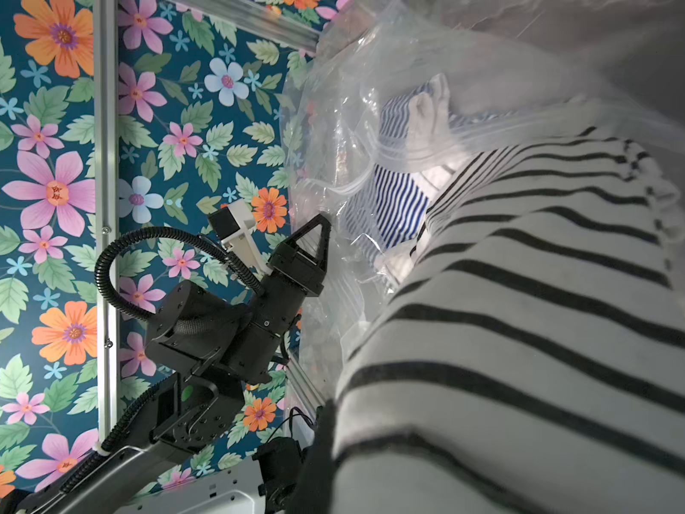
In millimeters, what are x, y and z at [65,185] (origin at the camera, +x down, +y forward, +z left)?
(-125, 524, 521)

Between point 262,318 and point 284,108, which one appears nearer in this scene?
point 262,318

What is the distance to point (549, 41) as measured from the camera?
234 millimetres

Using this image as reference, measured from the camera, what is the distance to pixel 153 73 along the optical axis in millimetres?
560

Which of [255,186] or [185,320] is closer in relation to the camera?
[185,320]

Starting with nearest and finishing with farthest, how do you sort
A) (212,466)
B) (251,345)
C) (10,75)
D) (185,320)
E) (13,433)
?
(185,320)
(251,345)
(10,75)
(13,433)
(212,466)

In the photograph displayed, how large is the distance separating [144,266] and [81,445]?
388mm

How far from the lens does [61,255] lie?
21.28 inches

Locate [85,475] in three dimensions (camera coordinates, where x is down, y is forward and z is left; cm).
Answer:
(19.8, 27.8, 25.1)

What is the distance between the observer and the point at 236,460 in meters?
0.786

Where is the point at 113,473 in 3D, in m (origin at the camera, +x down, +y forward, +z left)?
(0.197, 0.278, 0.224)

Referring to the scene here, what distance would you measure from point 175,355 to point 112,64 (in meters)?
0.549

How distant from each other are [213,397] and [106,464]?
0.123 m

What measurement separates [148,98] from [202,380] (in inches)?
22.02

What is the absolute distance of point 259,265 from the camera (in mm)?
319

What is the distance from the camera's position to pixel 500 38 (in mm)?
270

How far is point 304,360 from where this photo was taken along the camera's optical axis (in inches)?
26.19

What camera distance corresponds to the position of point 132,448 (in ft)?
0.922

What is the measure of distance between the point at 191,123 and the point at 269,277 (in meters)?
0.478

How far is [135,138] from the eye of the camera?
0.565 metres

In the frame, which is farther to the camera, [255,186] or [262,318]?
[255,186]

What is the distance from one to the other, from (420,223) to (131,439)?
36.3 cm

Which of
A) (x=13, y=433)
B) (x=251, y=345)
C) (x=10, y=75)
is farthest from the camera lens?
(x=13, y=433)
